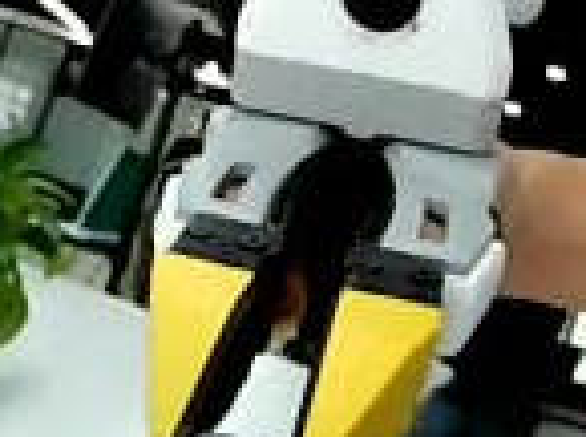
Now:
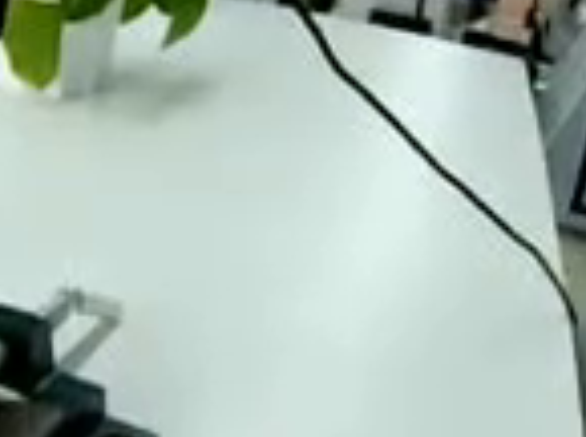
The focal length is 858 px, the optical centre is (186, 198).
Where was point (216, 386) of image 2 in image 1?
out of view
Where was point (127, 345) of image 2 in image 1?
out of view
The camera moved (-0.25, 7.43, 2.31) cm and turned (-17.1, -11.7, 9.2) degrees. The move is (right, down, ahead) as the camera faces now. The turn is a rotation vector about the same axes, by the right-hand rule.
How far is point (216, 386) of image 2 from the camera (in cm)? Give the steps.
Same point in image 1: out of view, so can't triangulate
Depth ≈ 40.6 cm
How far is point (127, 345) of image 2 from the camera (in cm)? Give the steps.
Same point in image 1: out of view, so can't triangulate
Depth ≈ 43.2 cm
